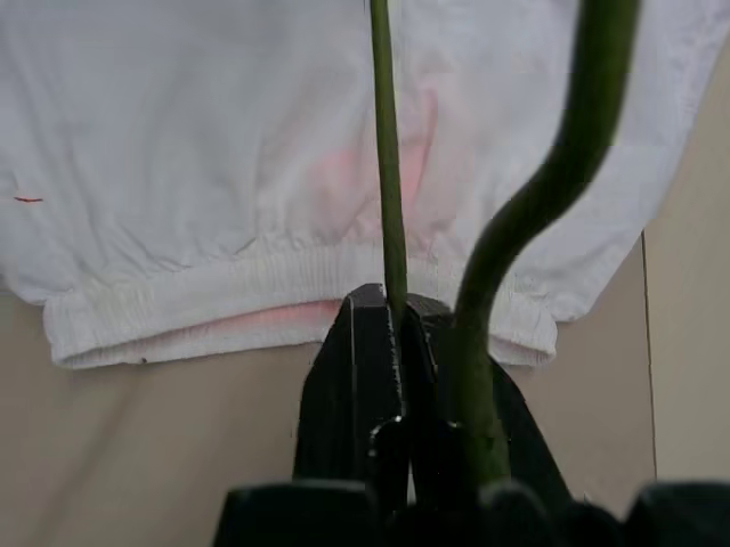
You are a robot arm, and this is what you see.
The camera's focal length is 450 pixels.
Input: I'm trying to tell which is farther from the camera, the point at (645, 40) or the point at (316, 241).
Output: The point at (645, 40).
Input: Measure the straight-line distance from the point at (29, 122) to the point at (334, 272). Roughly is fine.
Output: Roughly 149 mm.
Input: Which of these is closer to the viewer: the point at (656, 348) or the point at (29, 122)?
Output: the point at (29, 122)
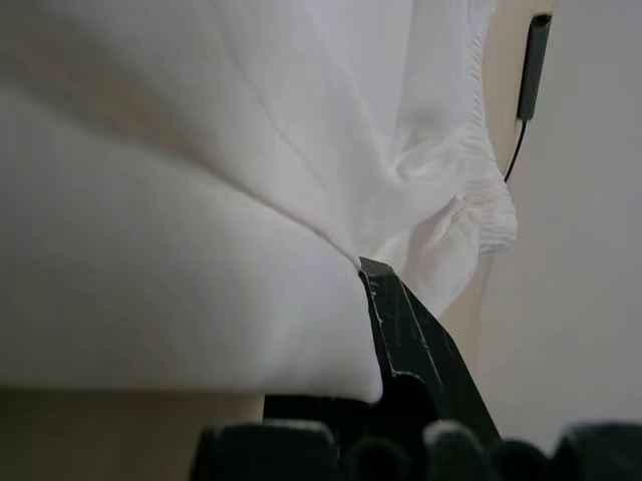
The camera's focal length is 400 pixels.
Input: Measure the straight-line distance from the point at (64, 262) to the point at (21, 283). Roughly is fine.
Output: Roughly 9 mm.
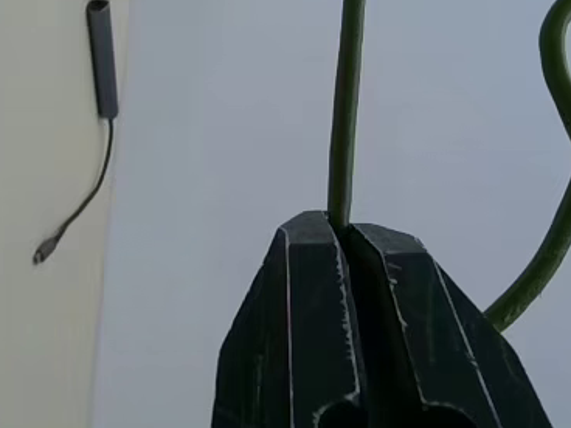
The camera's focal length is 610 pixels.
Input: Measure the straight-line distance from the point at (56, 217) to the point at (89, 334). Roughly is fine.
Output: Roughly 143 mm.
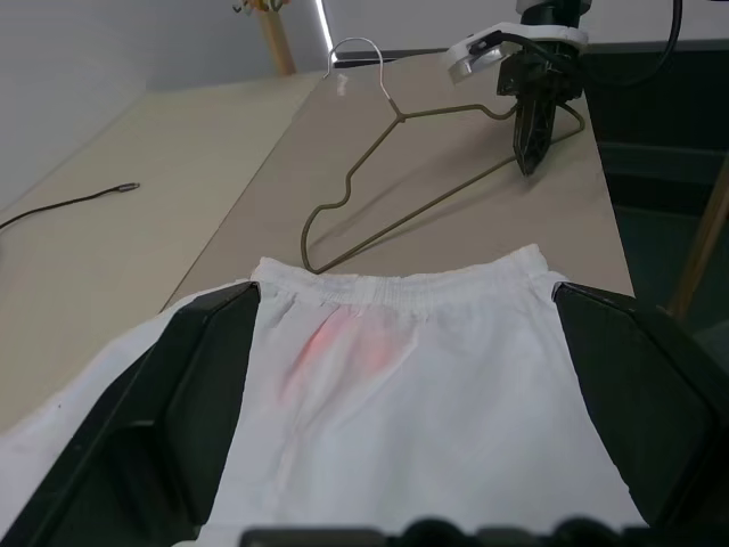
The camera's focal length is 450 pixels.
Input: Measure the straight-line distance from the point at (392, 253) to the point at (391, 424). Roughly is fine.
Output: Roughly 167 mm.
